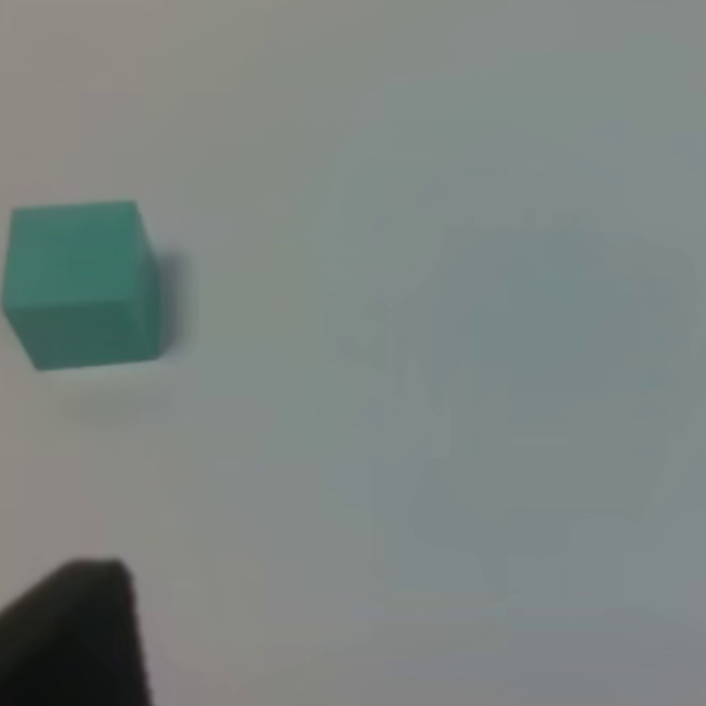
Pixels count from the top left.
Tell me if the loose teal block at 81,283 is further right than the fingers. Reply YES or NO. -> NO
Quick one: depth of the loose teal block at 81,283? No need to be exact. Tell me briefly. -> 383 millimeters from the camera.
